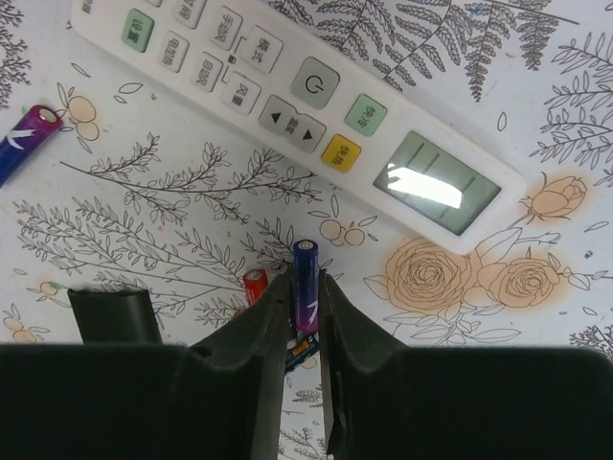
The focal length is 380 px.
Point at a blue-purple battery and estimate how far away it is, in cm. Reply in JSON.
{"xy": [305, 249], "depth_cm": 15.3}
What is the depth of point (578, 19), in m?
0.116
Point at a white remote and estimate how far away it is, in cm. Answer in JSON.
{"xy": [235, 57], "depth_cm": 10.9}
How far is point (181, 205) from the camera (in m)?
0.155
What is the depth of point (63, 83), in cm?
13.5
